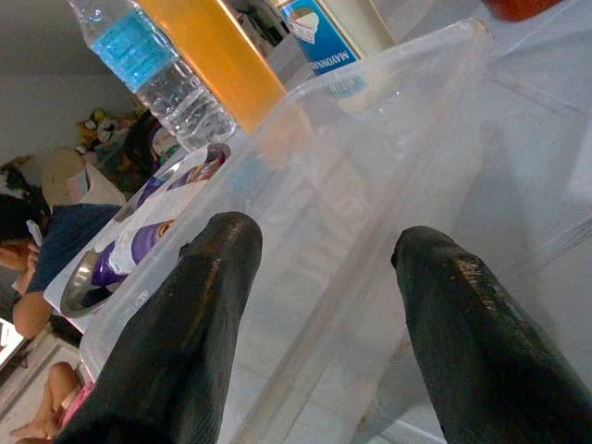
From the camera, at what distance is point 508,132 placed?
14.2 cm

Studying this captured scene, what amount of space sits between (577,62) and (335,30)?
12.1 centimetres

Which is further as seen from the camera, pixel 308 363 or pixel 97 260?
pixel 97 260

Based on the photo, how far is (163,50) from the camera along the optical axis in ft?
1.18

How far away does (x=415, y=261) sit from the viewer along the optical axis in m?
0.09

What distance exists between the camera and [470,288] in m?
0.07

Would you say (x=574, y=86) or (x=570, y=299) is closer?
(x=570, y=299)

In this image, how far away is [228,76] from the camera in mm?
295

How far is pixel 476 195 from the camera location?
5.28 inches

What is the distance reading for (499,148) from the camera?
14.1 centimetres

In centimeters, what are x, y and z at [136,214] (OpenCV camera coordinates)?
(-12.7, -0.3, 29.6)

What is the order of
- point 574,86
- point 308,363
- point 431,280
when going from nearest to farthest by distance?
1. point 431,280
2. point 308,363
3. point 574,86

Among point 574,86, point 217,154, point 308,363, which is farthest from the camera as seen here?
point 217,154

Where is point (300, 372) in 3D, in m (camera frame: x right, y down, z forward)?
(0.001, 0.042, 0.102)

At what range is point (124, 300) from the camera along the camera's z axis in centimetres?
19.1

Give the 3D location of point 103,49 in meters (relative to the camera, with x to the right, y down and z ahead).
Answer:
(-0.177, -0.154, 0.342)

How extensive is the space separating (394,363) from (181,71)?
13.97 inches

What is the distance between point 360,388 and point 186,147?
0.35 meters

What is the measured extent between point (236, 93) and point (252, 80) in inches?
0.70

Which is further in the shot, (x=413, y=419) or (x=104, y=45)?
(x=104, y=45)

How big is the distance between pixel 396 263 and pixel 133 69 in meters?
0.34

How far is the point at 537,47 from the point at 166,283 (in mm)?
186

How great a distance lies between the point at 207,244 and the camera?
8.0 centimetres
